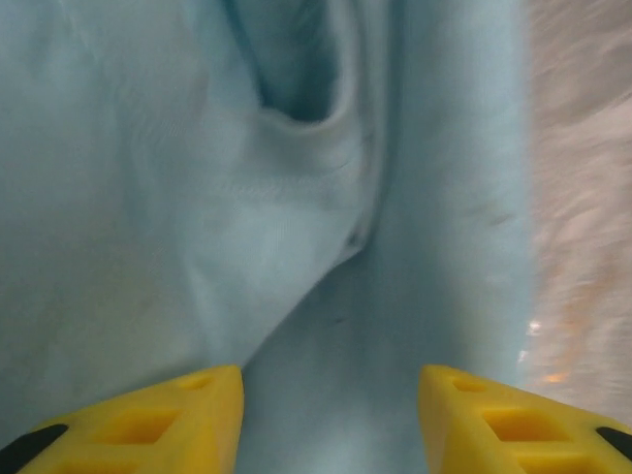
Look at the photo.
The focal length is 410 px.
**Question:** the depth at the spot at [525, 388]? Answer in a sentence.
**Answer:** The spot at [525, 388] is at a depth of 18.3 cm.

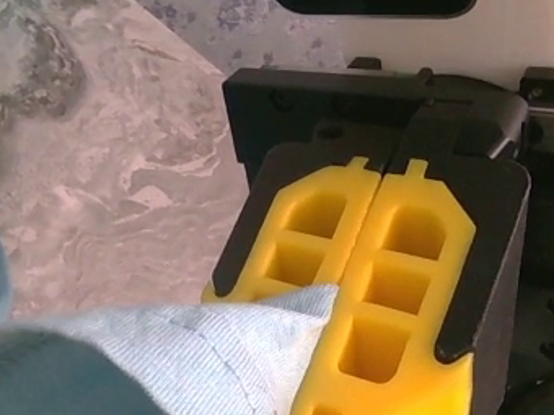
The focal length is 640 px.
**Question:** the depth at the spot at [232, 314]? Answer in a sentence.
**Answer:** The spot at [232, 314] is at a depth of 9.1 cm.

